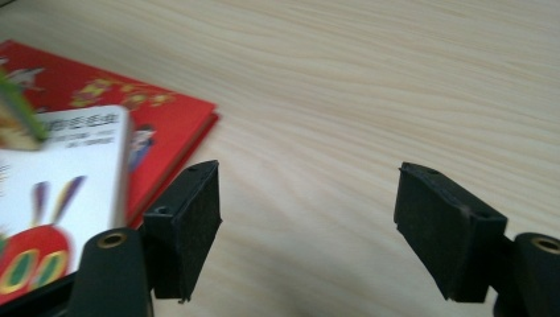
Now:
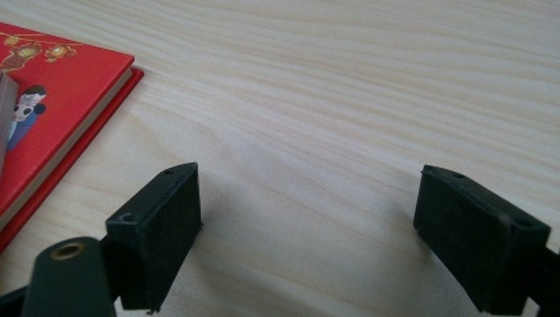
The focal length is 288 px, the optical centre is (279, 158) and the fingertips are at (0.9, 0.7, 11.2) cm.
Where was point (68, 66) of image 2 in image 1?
[168, 110]
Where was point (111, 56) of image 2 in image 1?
[199, 103]
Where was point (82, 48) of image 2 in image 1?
[178, 96]
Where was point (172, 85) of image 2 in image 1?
[242, 127]
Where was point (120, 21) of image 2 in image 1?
[201, 74]
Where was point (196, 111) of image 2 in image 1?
[261, 149]
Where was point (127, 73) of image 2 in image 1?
[210, 117]
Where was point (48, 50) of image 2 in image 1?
[153, 97]
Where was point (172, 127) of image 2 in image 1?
[243, 161]
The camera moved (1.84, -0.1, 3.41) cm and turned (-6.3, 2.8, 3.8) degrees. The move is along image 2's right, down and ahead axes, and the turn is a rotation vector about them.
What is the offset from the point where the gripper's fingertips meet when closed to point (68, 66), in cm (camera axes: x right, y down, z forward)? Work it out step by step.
Match in image 1: (168, 110)
Lens distortion: small
Corrected for the turn = (168, 110) rotated by (6.3, -2.8, -3.8) degrees = (144, 84)
Disparity in x = 144 - 68 = 76 px
Pixels from centre = 144 - 279 = -135 px
Depth = (focal length * move right - pixels from centre * move ahead) / disparity = (288 * 1.84 - (-135) * 3.41) / 76 = (529.92 - (-460.35)) / 76 = 990.27 / 76 = 13.0 cm
Right of the camera ≈ -9.7 cm
Down from the camera ≈ -4.2 cm
Offset = (right, down, depth) - fingertips = (-9.7, -4.2, 13.0) - (0.9, 0.7, 11.2) = (-10.6, -4.9, 1.8) cm
Between the fingers? no
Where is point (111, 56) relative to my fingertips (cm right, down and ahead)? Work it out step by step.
Match in image 1: (199, 103)
Lens distortion: small
Corrected for the turn = (199, 103) rotated by (6.3, -2.8, -3.8) degrees = (177, 74)
Disparity in x = 177 - 111 = 66 px
Pixels from centre = 177 - 279 = -102 px
Depth = (focal length * move right - pixels from centre * move ahead) / disparity = (288 * 1.84 - (-102) * 3.41) / 66 = (529.92 - (-347.82)) / 66 = 877.74 / 66 = 13.3 cm
Right of the camera = (x - centre x) * depth / focal length = (111 - 279) * 13.3 / 288 = -7.8 cm
Down from the camera = (y - centre y) * depth / focal length = (56 - 158) * 13.3 / 288 = -4.7 cm
Offset = (right, down, depth) - fingertips = (-7.8, -4.7, 13.3) - (0.9, 0.7, 11.2) = (-8.7, -5.4, 2.1) cm
Between the fingers? no
